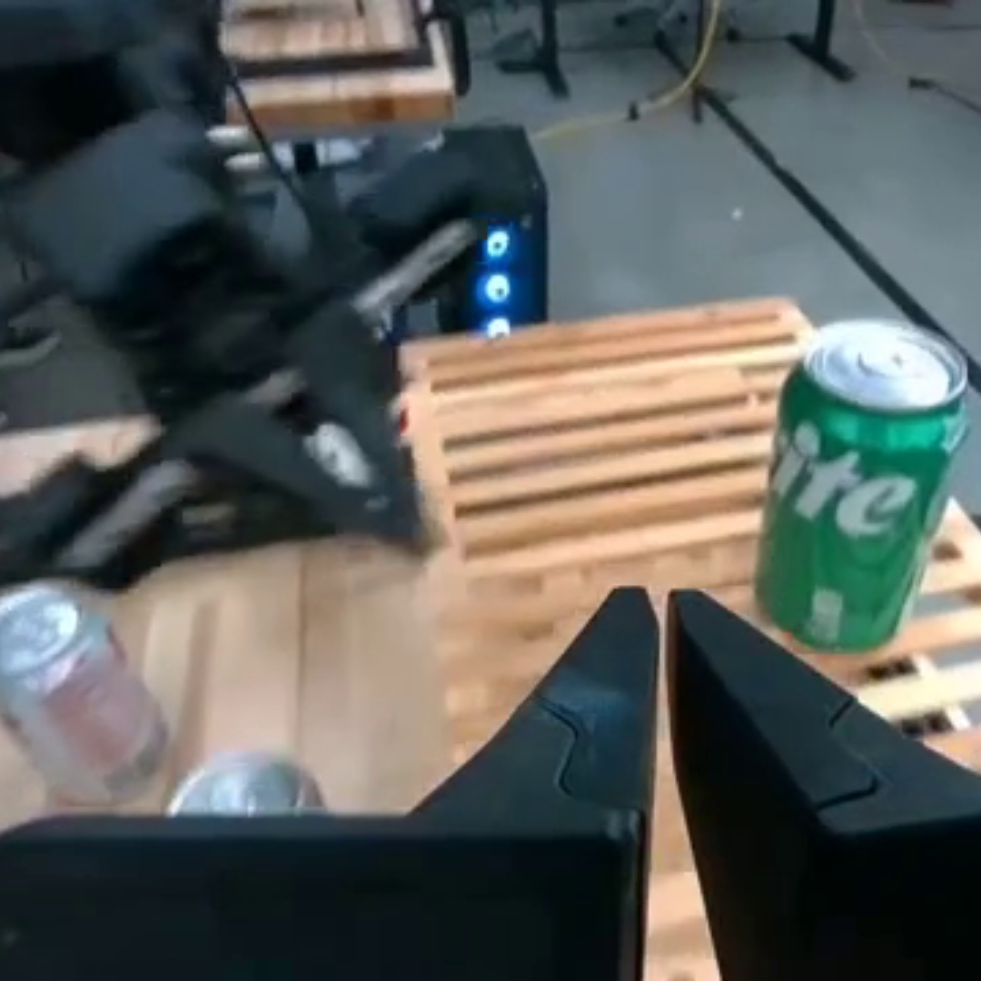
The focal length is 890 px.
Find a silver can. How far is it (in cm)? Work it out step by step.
Pixel: (249, 786)
Edges: (181, 784), (317, 784)
Size in pixels = 317 − 181 = 136 px
Real size ≈ 5.6 cm
Distance from the camera = focal length × real size / size in pixels = 890 × 5.6 / 136 = 36.6 cm
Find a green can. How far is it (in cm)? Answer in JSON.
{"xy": [873, 399], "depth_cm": 28.5}
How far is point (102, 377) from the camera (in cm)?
230.5
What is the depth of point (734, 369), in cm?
51.8
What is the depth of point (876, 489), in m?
0.298
